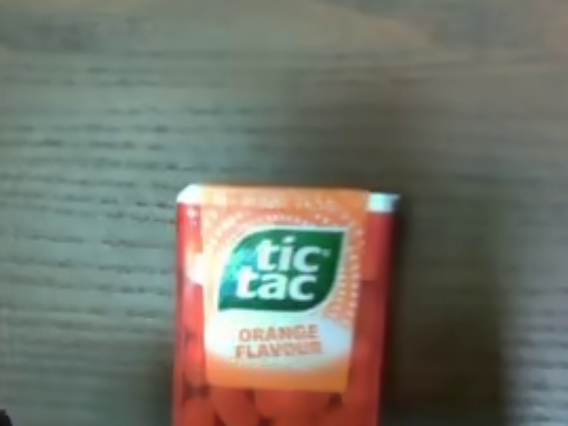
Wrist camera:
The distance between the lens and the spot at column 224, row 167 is 13 cm.
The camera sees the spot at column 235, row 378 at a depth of 12 cm.
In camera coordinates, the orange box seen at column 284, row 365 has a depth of 12 cm.
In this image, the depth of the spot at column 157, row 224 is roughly 13 cm.
